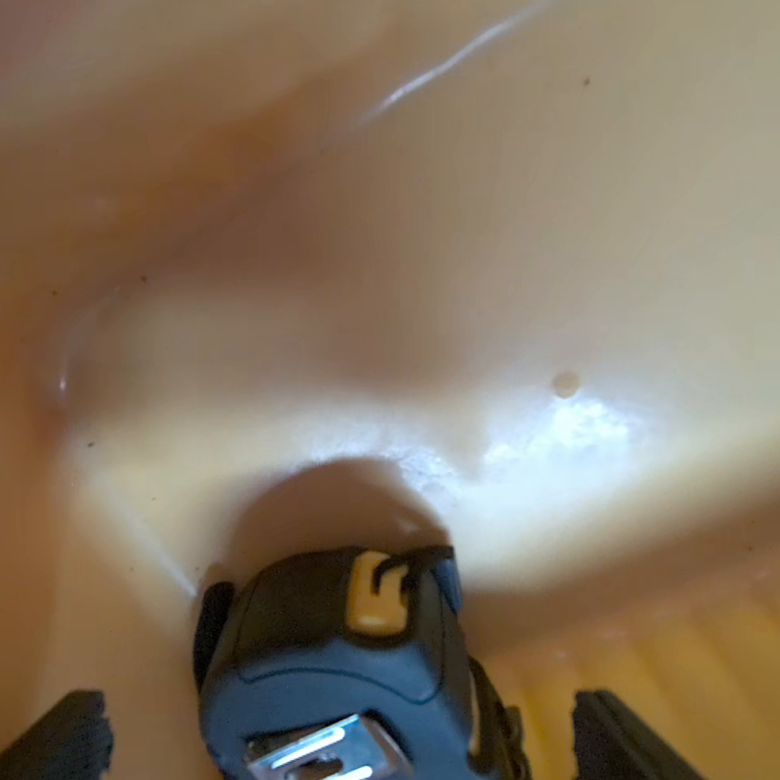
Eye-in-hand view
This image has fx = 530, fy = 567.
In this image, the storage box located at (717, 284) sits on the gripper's right.
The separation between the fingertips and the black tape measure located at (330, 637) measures 15 millimeters.
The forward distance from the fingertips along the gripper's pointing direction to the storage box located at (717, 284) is 44 millimeters.
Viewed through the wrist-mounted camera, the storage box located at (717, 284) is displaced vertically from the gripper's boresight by 62 millimeters up.
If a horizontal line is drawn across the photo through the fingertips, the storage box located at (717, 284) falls above it.
